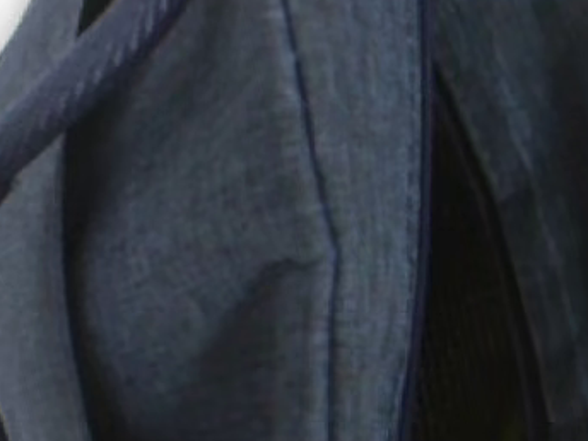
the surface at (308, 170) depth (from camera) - 11.5 cm.
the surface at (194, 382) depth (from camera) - 13.2 cm.
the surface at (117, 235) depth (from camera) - 14.5 cm.
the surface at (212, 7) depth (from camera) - 12.6 cm.
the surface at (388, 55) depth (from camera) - 12.6 cm.
